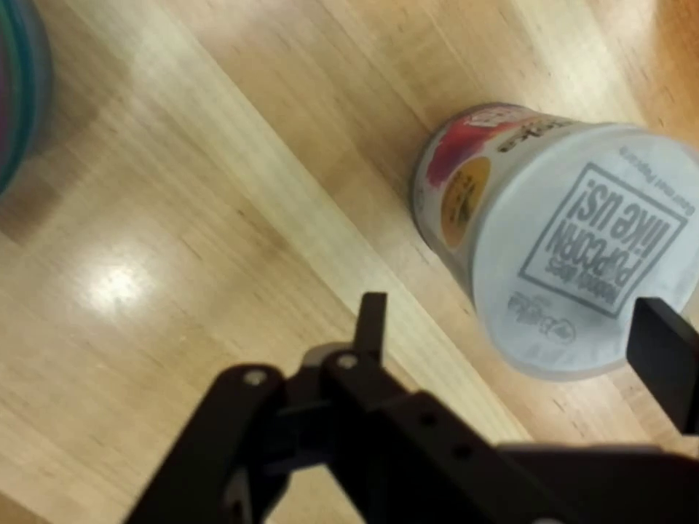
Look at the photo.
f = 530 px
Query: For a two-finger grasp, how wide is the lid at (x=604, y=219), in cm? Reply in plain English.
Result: Around 7.8 centimeters, I'd say.
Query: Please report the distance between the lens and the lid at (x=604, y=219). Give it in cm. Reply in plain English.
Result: 15.3 centimeters or so.
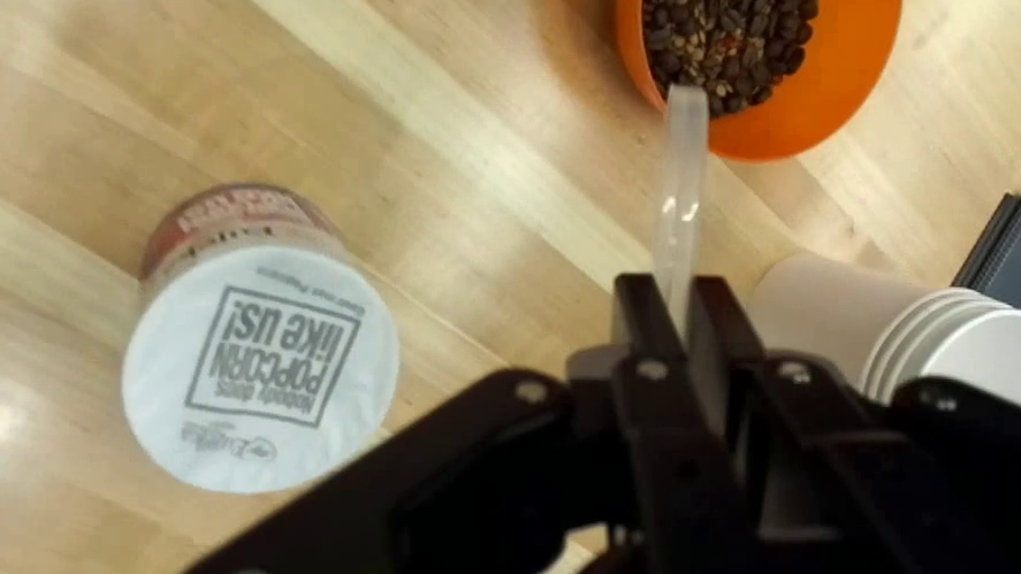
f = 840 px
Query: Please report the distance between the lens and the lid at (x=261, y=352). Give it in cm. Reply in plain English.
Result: 23.9 centimeters or so.
